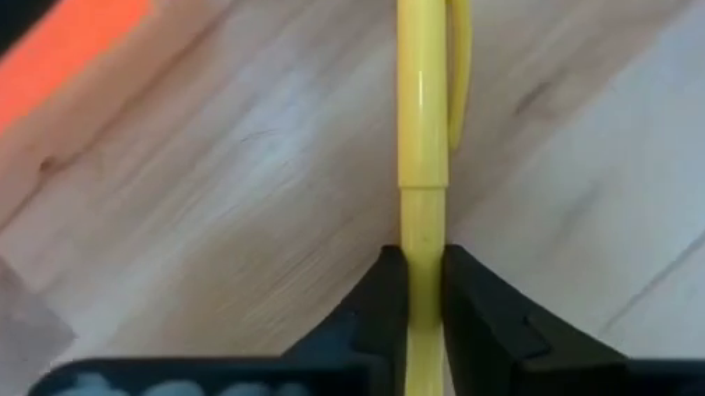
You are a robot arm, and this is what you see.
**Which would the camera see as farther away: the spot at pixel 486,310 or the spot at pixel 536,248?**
the spot at pixel 536,248

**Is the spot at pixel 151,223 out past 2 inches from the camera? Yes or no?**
yes

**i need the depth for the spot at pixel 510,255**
3.8 inches

